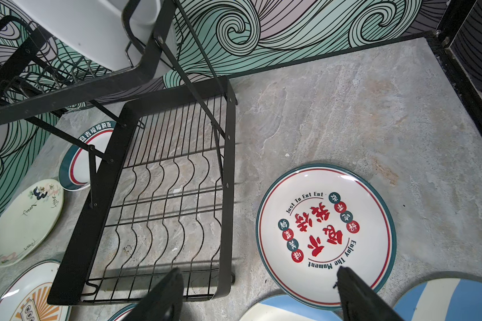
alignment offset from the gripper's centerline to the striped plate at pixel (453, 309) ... Right: 9.4 in, down: 6.3 in
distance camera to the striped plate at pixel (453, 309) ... 9.2 in
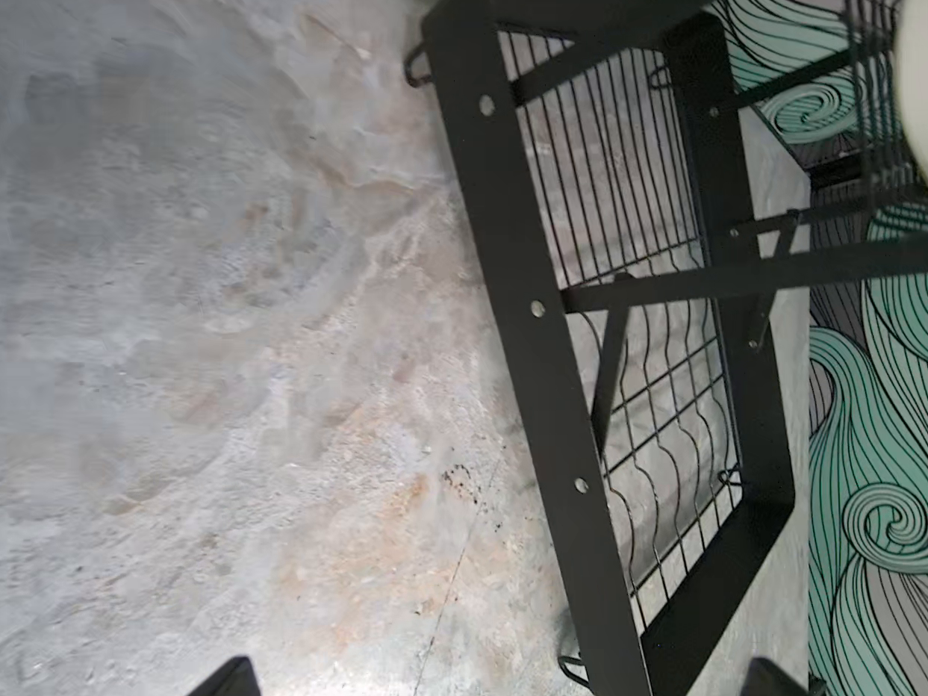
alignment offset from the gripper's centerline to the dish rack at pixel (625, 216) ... Right: 4.0 in, up: 0.8 in
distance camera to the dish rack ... 16.0 in
